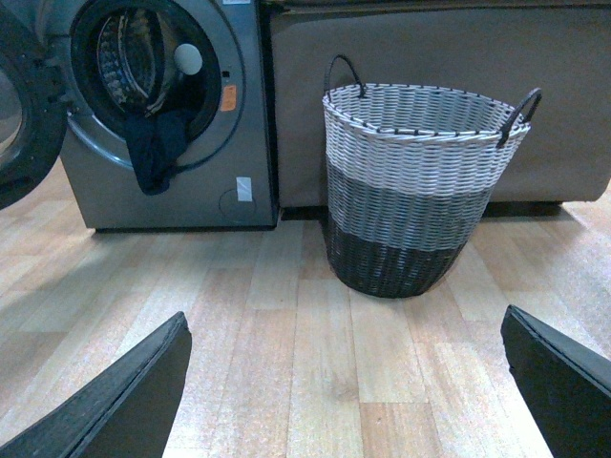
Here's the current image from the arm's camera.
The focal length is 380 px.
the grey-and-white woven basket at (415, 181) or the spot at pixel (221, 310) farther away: The spot at pixel (221, 310).
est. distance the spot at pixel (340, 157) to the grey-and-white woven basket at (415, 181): 16.7 cm.
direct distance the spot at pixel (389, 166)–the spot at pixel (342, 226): 21.2 cm.
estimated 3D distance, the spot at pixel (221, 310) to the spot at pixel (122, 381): 86.4 cm.
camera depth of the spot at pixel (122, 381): 7.6 cm.
